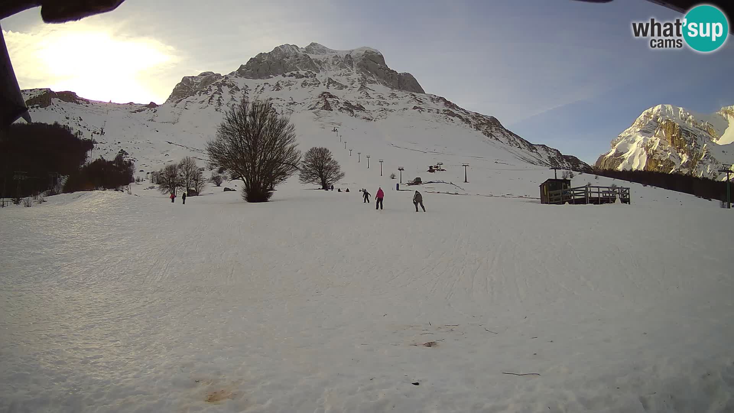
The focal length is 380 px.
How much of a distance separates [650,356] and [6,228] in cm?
2710

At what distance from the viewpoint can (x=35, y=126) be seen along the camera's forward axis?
25.6 ft

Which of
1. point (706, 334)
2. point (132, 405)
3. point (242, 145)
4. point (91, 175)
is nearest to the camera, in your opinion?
point (132, 405)

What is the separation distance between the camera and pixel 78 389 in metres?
6.37

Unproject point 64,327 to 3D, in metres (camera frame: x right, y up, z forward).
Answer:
(-7.51, -3.01, 9.52)

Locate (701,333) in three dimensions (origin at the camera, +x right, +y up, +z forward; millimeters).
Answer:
(7062, -2677, 8094)

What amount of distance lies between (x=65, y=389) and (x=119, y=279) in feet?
30.5

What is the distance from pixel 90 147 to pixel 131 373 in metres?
11.9

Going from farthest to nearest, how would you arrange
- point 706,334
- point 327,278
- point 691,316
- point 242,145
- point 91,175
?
1. point 91,175
2. point 242,145
3. point 327,278
4. point 691,316
5. point 706,334

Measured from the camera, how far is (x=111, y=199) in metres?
31.6

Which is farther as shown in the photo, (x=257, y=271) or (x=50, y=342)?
(x=257, y=271)

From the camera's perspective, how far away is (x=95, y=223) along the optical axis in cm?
2369

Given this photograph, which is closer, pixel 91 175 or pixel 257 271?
pixel 257 271

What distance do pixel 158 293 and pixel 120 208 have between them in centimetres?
1924

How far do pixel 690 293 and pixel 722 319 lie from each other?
3444 mm

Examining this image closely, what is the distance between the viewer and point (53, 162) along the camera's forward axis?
2173 cm

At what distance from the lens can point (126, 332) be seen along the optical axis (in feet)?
30.9

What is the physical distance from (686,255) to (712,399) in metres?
13.8

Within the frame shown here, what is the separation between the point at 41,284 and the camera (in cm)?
1350

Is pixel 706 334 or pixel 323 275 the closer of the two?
pixel 706 334

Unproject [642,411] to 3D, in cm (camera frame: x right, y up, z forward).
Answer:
(389, -289, 541)

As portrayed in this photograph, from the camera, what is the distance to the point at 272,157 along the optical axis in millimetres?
38031

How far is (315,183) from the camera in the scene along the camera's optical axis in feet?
217
